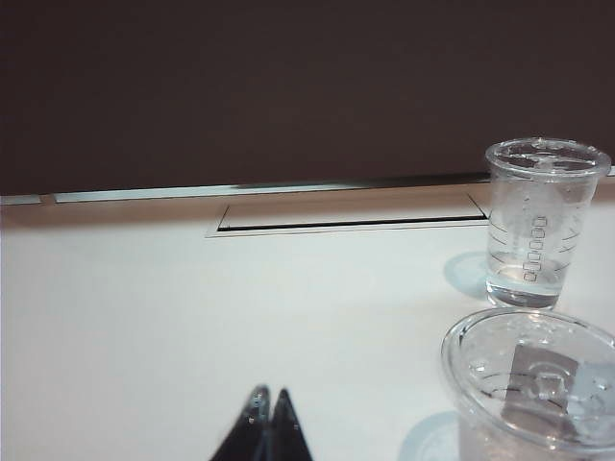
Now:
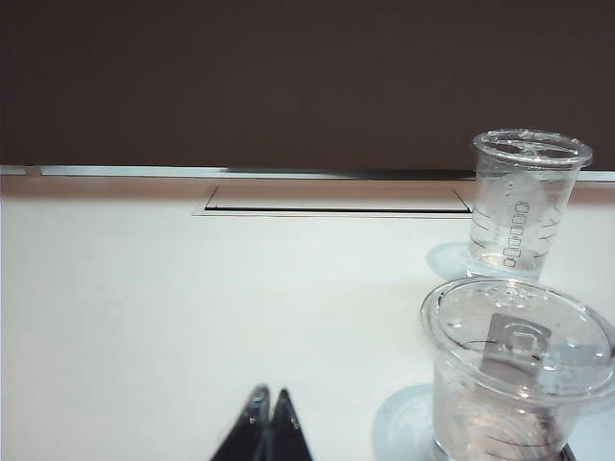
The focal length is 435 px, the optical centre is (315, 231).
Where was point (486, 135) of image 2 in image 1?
[498, 147]
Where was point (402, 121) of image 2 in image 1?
[411, 128]
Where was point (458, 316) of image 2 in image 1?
[481, 357]
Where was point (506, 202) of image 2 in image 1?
[523, 216]
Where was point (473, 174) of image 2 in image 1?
[487, 178]
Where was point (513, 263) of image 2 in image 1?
[534, 277]
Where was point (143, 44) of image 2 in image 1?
[147, 69]
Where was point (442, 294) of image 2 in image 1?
[463, 331]
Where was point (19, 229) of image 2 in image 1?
[37, 261]
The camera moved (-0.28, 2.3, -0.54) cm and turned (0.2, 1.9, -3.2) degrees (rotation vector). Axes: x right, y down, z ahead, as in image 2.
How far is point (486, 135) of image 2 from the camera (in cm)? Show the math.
Match in image 1: (498, 147)
Lens distortion: small
Corrected for the turn = (498, 147) rotated by (-0.2, -1.9, 3.2) degrees = (485, 159)
Parallax in y = 159 - 135 = 24 px
Pixels from centre = 159 - 231 = -72 px
Depth = (focal length · move down - pixels from centre · move ahead) / parallax = (435 · 2.3 - (-72) · (-0.54)) / 24 = (1000.5 - 38.88) / 24 = 961.62 / 24 = 40.1 cm
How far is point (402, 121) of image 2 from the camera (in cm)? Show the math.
Match in image 1: (411, 128)
Lens distortion: small
Corrected for the turn = (411, 128) rotated by (-0.2, -1.9, 3.2) degrees = (401, 135)
Parallax in y = 135 - 121 = 14 px
Pixels from centre = 135 - 231 = -96 px
Depth = (focal length · move down - pixels from centre · move ahead) / parallax = (435 · 2.3 - (-96) · (-0.54)) / 14 = (1000.5 - 51.84) / 14 = 948.66 / 14 = 67.8 cm
